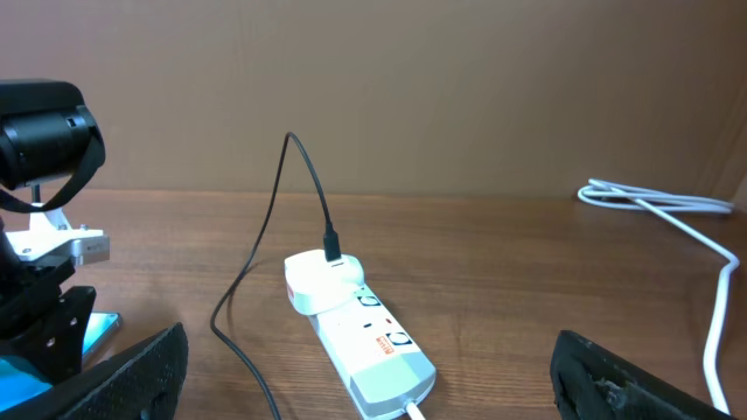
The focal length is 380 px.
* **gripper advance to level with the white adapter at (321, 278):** 21 cm
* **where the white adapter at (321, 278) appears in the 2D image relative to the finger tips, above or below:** above
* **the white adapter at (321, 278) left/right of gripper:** left
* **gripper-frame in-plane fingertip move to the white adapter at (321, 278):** 4 cm left, 12 cm down
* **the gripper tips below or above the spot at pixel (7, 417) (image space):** above
